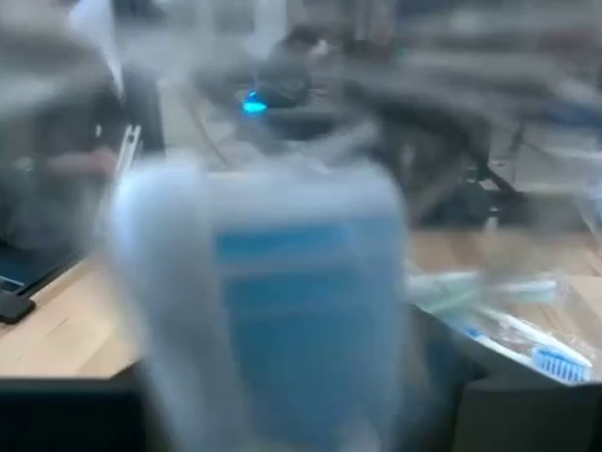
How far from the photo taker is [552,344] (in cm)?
26.6

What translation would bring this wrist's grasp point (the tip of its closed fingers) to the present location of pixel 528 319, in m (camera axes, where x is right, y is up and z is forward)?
(0.168, -0.051, 0.207)

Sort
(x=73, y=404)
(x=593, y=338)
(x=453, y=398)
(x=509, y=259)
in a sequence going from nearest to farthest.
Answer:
(x=73, y=404)
(x=453, y=398)
(x=593, y=338)
(x=509, y=259)

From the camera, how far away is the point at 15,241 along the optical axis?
1.05 m

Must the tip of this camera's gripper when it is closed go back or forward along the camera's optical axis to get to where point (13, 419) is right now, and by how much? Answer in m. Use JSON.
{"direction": "back", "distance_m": 0.077}

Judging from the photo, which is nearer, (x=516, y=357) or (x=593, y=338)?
(x=516, y=357)

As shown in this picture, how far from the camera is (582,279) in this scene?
372mm

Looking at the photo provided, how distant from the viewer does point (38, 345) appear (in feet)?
0.90

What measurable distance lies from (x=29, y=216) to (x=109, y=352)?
0.95m

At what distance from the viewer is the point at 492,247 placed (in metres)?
0.43

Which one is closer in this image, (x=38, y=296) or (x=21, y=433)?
(x=21, y=433)

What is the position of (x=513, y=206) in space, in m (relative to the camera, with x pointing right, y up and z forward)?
(0.238, 0.022, 0.477)

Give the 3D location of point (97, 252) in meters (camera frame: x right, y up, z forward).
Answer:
(-0.212, -0.028, 0.406)

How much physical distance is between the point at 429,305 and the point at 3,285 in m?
1.17

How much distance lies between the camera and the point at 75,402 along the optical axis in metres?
0.03

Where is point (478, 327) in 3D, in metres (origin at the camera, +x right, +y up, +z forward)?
(0.124, -0.071, 0.296)

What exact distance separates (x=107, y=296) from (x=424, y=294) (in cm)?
25.9

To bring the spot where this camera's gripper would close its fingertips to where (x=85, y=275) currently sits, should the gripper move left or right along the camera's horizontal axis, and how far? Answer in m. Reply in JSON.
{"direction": "left", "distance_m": 0.204}

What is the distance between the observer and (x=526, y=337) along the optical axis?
0.917ft

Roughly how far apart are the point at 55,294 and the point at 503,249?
1.402ft

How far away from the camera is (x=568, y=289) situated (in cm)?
35.7

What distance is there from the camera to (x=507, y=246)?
432mm

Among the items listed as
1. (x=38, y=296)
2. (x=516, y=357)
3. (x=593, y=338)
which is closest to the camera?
(x=516, y=357)

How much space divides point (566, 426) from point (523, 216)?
495mm

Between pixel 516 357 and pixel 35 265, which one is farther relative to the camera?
pixel 35 265

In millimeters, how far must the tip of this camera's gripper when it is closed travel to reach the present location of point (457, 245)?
361

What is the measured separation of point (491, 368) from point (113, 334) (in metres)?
0.29
